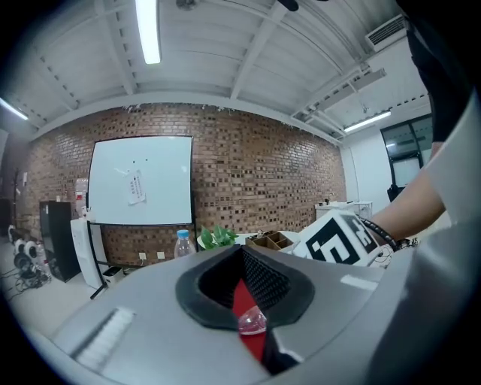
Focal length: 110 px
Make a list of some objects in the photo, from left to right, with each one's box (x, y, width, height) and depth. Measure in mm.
clear plastic bottle: [174, 229, 22, 29]; 283 mm
green potted plant: [201, 225, 37, 25]; 455 mm
brown compartment box: [246, 232, 46, 18]; 578 mm

